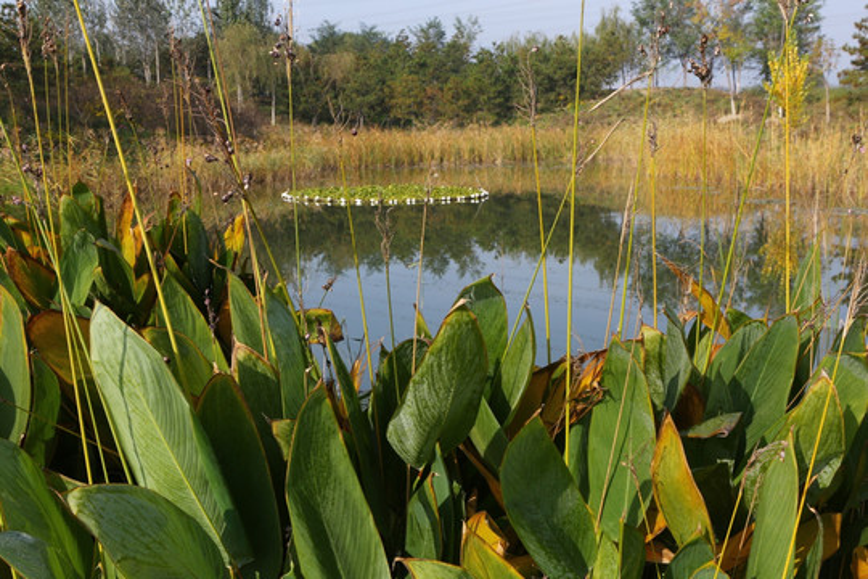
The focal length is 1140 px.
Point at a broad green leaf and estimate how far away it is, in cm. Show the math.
Location: (161, 430)
Opposite edges: (94, 311), (241, 565)
Apparent size = sqrt((241 - 94)^2 + (565 - 311)^2) = 293 px
True size ≈ 44.9 cm
Depth = focal length * true size / apparent size = 1140 * 44.9 / 293 = 174.7 cm
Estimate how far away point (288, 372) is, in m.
1.854
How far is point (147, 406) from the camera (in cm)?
174.0
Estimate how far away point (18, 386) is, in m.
1.857
